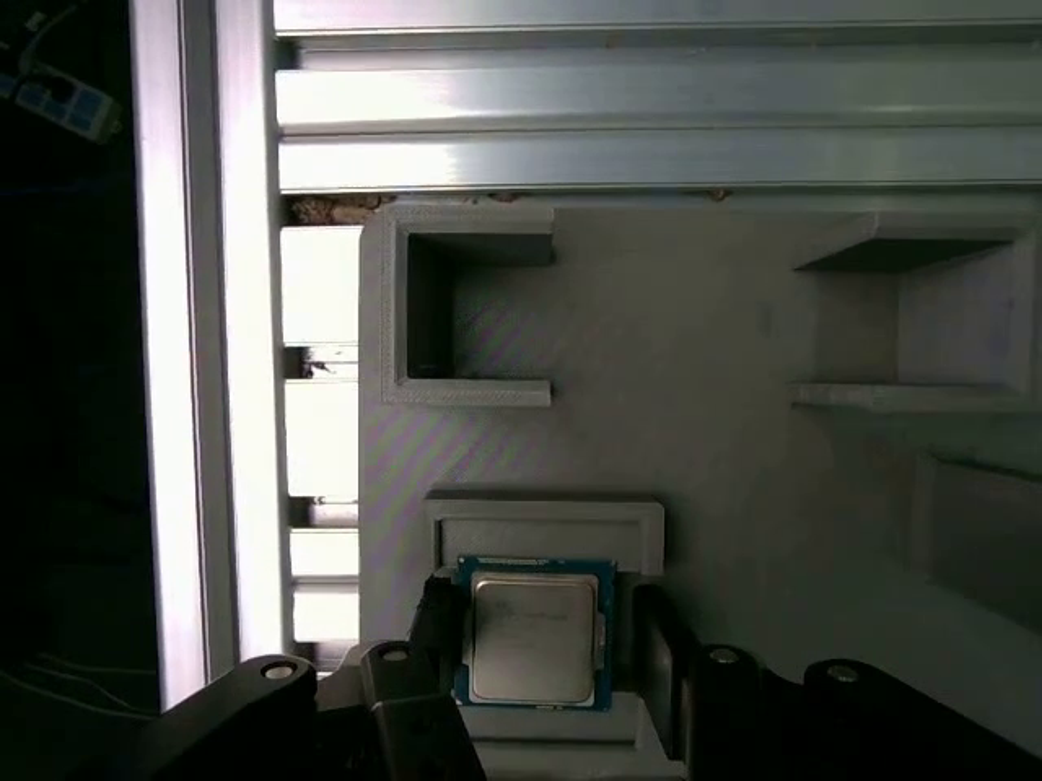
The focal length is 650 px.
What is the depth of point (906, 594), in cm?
16.3
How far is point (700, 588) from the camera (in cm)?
16.4
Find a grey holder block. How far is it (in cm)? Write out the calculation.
Location: (624, 532)
Opposite edges: (431, 533), (662, 538)
Size in pixels = √((662 - 431)² + (538 - 533)²) = 231 px
Actual size ≈ 5.5 cm
Depth = focal length · actual size / size in pixels = 650 · 5.5 / 231 = 15.5 cm
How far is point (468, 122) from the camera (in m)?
0.166
